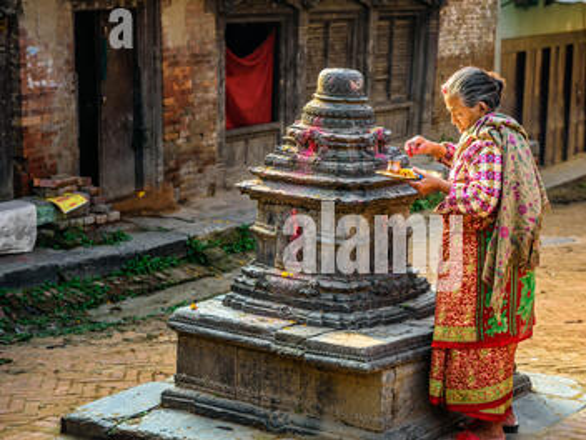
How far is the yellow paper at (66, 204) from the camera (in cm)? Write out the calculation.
Edge pixels: (54, 206), (87, 196)
Physical span ~ 32.2 cm
Span in the image = sqrt((87 - 54)**2 + (206 - 196)**2) = 34 px
Focal length ~ 1130 px
Depth = focal length * physical span / span in the image = 1130 * 32.2 / 34 = 1070.2 cm
